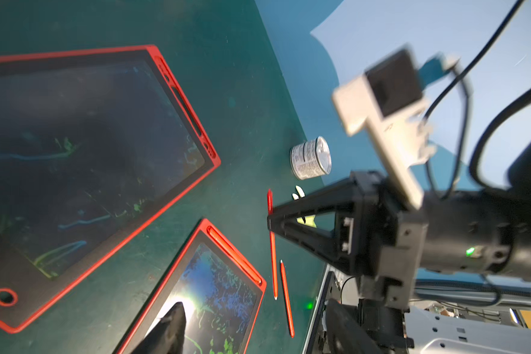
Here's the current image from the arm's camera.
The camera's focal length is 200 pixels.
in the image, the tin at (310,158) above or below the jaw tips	above
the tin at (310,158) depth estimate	15.5 inches
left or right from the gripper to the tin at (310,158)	right
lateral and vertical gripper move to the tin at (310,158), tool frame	4.2 inches to the right, 1.7 inches down
